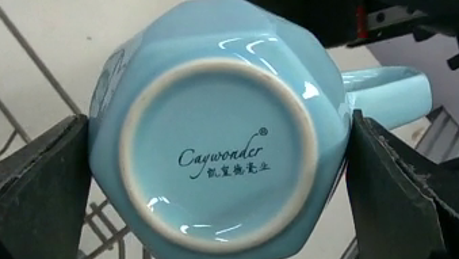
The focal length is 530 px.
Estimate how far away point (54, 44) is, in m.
0.555
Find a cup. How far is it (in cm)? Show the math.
Location: (221, 107)
Opposite edges: (133, 229), (313, 37)
Span in pixels = √((313 - 133)² + (229 - 37)²) = 263 px
Physical span ≈ 6.7 cm
Depth = focal length × physical span / span in pixels = 530 × 6.7 / 263 = 13.5 cm
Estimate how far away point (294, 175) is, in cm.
12.7
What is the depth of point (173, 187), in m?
0.126
